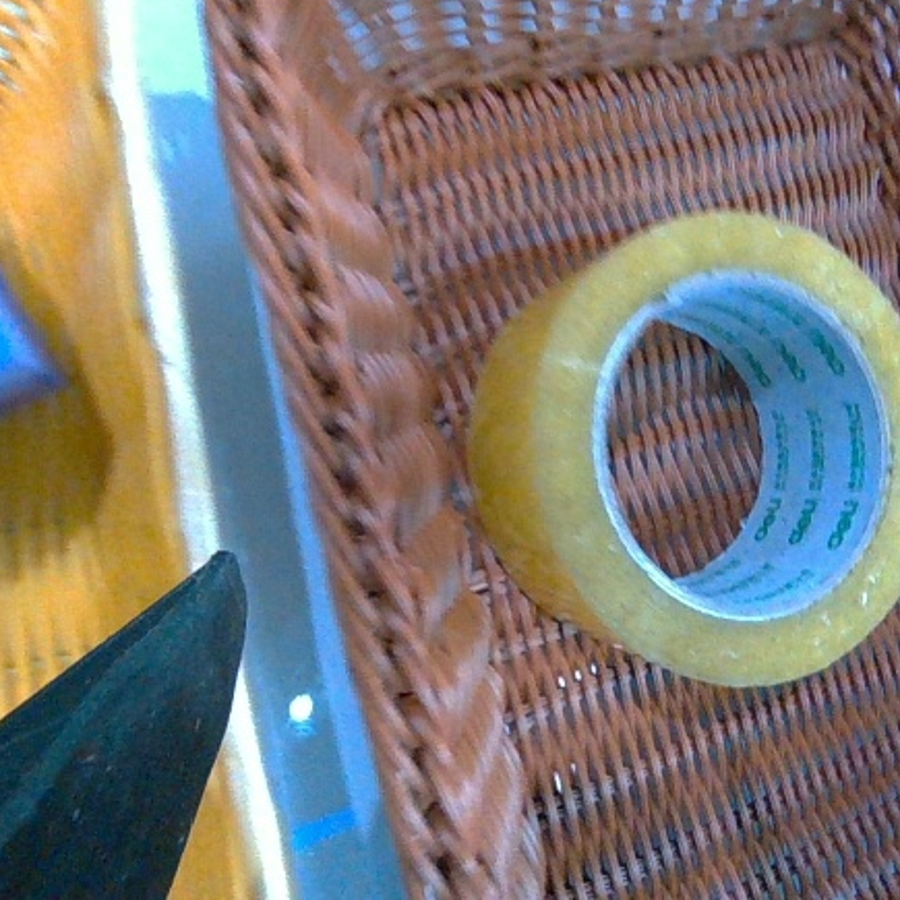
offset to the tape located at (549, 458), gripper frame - 0.3 cm to the right, 2.8 cm down and 7.2 cm forward
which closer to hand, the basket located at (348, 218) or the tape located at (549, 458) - the tape
